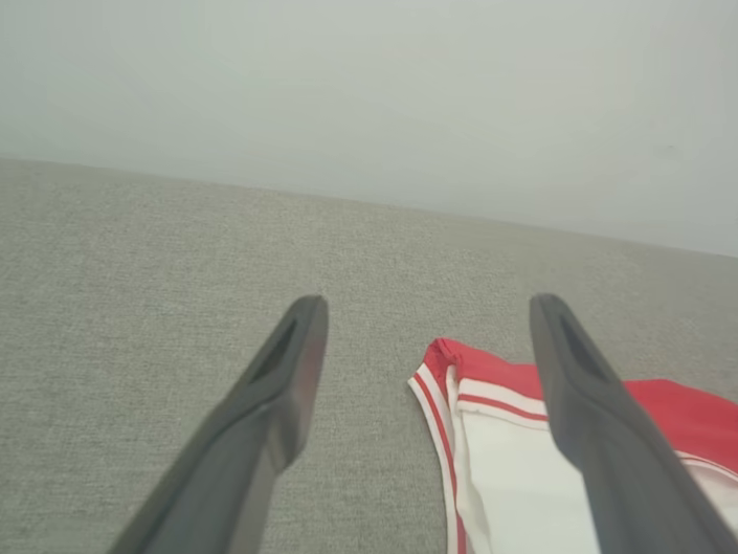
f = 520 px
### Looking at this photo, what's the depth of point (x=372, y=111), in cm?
~63.8 cm

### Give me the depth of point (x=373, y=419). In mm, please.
~271 mm

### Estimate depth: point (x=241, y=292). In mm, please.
~339 mm

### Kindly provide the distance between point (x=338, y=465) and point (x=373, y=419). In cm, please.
~3.2 cm

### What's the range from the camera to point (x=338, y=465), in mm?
~248 mm

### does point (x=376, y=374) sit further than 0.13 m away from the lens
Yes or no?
yes

